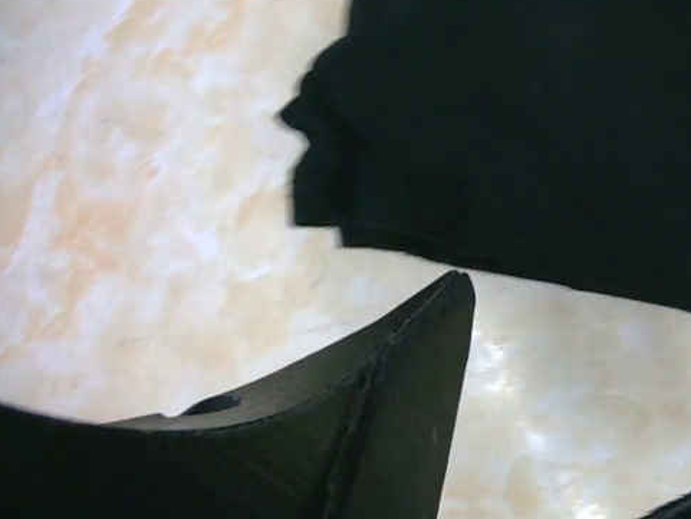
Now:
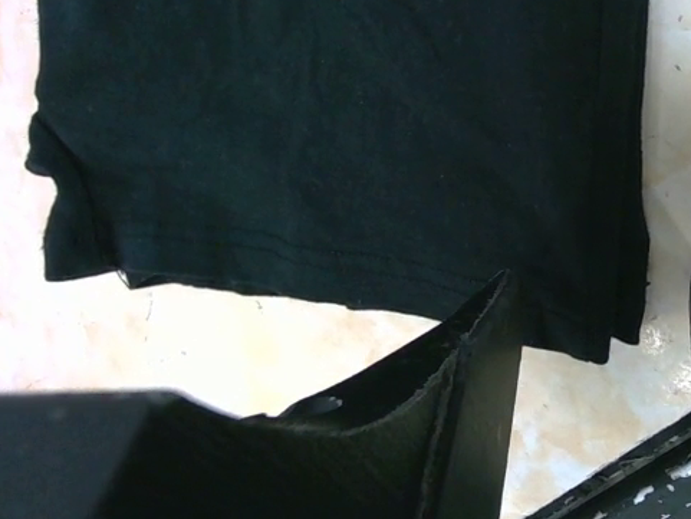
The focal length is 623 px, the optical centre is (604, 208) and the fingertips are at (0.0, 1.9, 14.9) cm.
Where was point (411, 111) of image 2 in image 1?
[677, 127]
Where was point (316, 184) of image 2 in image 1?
[577, 183]
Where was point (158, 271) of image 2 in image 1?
[403, 229]
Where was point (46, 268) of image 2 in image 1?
[295, 212]
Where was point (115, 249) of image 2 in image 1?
[355, 205]
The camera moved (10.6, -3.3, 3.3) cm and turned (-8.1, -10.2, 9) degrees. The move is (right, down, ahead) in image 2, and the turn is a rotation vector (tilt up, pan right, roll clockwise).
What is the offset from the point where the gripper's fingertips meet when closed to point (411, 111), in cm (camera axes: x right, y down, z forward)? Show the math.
Same point in image 1: (677, 127)
Lens distortion: small
Corrected for the turn = (677, 127) rotated by (8.1, 10.2, -9) degrees = (775, 10)
Shift in x = 775 - 411 = 364 px
Pixels from centre = 775 - 604 = 171 px
Depth = (focal length × move right - pixels from centre × move ahead) / shift = (623 × 10.6 - 171 × 3.3) / 364 = (6603.8 - 564.3) / 364 = 6039.5 / 364 = 16.6 cm
Right of the camera = (x - centre x) × depth / focal length = (411 - 604) × 16.6 / 623 = -5.1 cm
Down from the camera = (y - centre y) × depth / focal length = (111 - 208) × 16.6 / 623 = -2.6 cm
From the fingertips = (right, down, depth) - fingertips = (-5.1, -2.6, 16.6) - (0.0, 1.9, 14.9) = (-5.1, -4.5, 1.7) cm
Between the fingers? no
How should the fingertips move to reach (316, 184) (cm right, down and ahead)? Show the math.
Same point in image 1: (577, 183)
Lens distortion: small
Corrected for the turn = (577, 183) rotated by (8.1, 10.2, -9) degrees = (678, 89)
Shift in x = 678 - 316 = 362 px
Pixels from centre = 678 - 604 = 74 px
Depth = (focal length × move right - pixels from centre × move ahead) / shift = (623 × 10.6 - 74 × 3.3) / 362 = (6603.8 - 244.2) / 362 = 6359.6 / 362 = 17.6 cm
Right of the camera = (x - centre x) × depth / focal length = (316 - 604) × 17.6 / 623 = -8.1 cm
Down from the camera = (y - centre y) × depth / focal length = (184 - 208) × 17.6 / 623 = -0.7 cm
From the fingertips = (right, down, depth) - fingertips = (-8.1, -0.7, 17.6) - (0.0, 1.9, 14.9) = (-8.1, -2.6, 2.7) cm
Between the fingers? no
